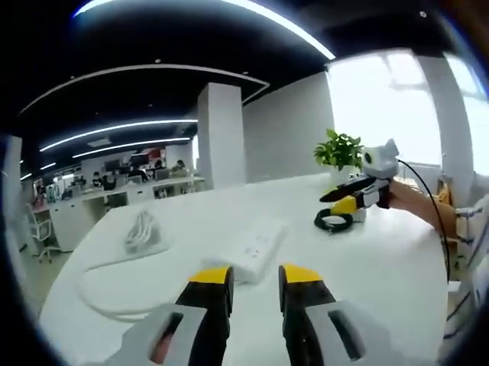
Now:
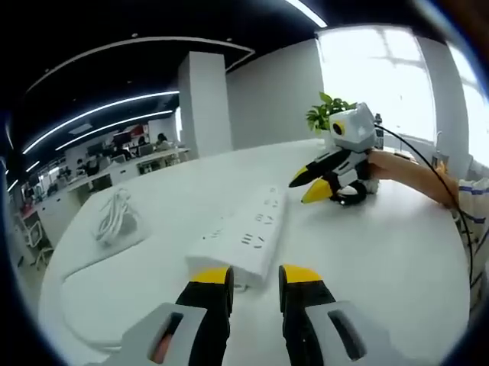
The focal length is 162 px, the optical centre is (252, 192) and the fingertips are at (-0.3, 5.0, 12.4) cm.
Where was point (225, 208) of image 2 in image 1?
[236, 234]
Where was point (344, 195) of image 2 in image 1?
[333, 224]
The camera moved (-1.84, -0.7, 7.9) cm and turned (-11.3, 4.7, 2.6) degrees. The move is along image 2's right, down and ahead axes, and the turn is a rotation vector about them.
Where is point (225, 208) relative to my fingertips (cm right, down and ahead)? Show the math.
In image 1: (236, 234)
Lens distortion: small
With the camera's turn undone = (236, 234) rotated by (11.3, -4.7, -2.6) degrees = (224, 202)
Shift in y = 202 - 208 = -6 px, too small to triangulate
Depth ≈ 30.8 cm
Right of the camera = (x - centre x) * depth / focal length = (225 - 252) * 30.8 / 162 = -5.1 cm
Down from the camera = (y - centre y) * depth / focal length = (208 - 192) * 30.8 / 162 = 3.0 cm
From the fingertips = (right, down, depth) - fingertips = (-5.1, 3.0, 30.8) - (-0.3, 5.0, 12.4) = (-4.8, -2.0, 18.4) cm
Between the fingers? no
